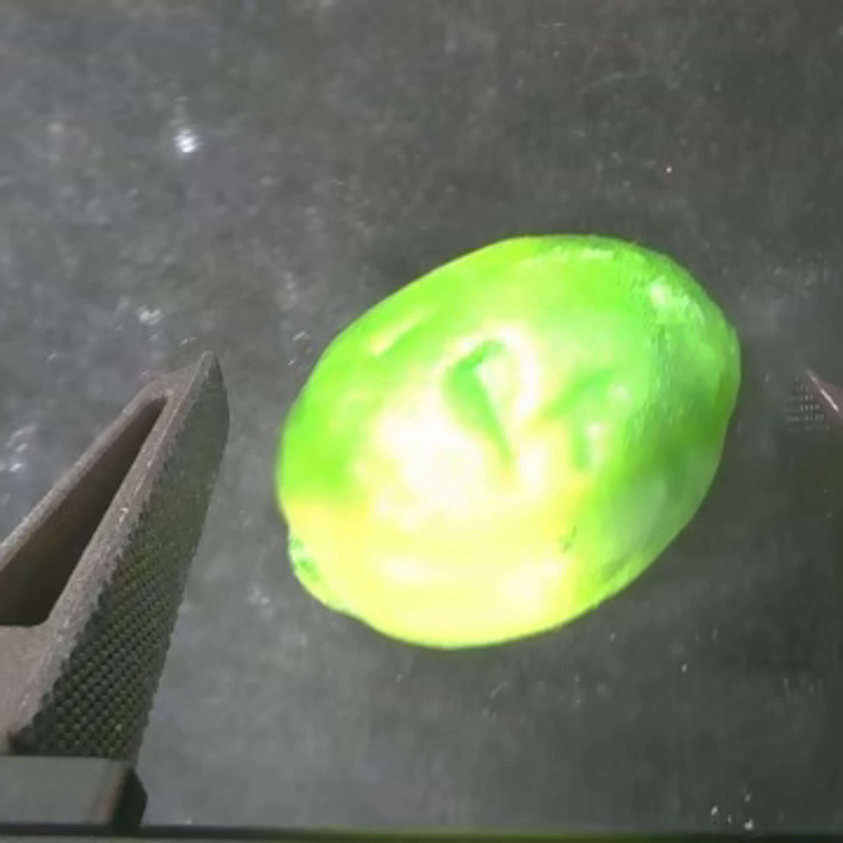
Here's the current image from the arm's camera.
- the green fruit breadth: 0.059 m
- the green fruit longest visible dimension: 0.083 m
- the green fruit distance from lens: 0.108 m
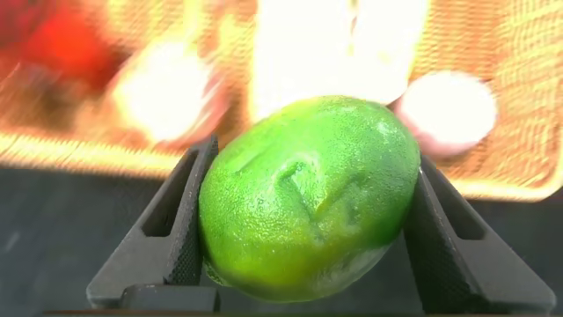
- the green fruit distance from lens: 0.078 m
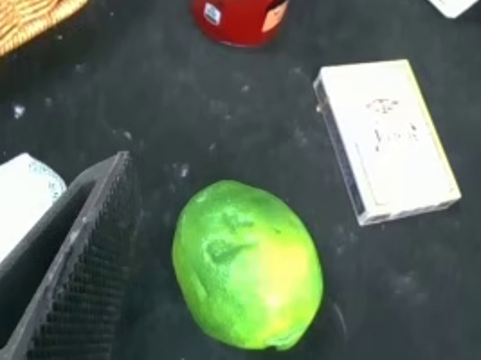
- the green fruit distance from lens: 0.246 m
